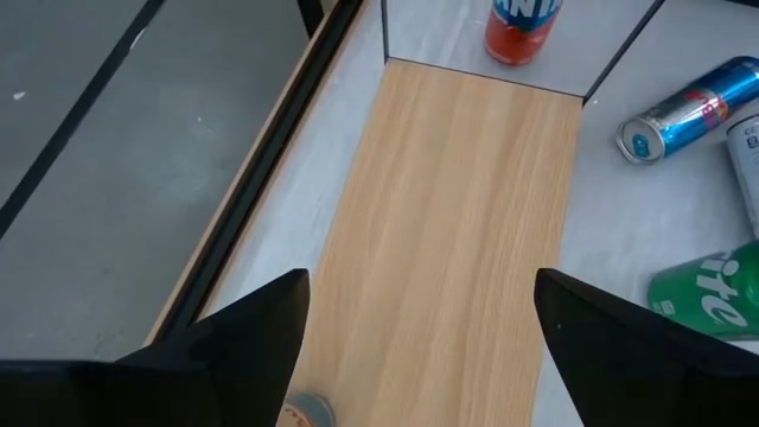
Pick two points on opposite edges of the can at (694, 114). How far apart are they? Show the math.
True size ≈ 4.7 cm
Opposite edges: (680, 90), (706, 133)
Size in the image = √((706 − 680)² + (133 − 90)²) = 50 px
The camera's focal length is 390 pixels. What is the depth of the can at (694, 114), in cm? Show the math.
Distance = focal length × true size ÷ size in the image = 390 × 4.7 ÷ 50 = 36.7 cm
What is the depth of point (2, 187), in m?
1.32
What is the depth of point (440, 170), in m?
0.35
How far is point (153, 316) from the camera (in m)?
1.17
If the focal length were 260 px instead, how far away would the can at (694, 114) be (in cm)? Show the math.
Distance = focal length × true size ÷ size in the image = 260 × 4.7 ÷ 50 = 24.4 cm
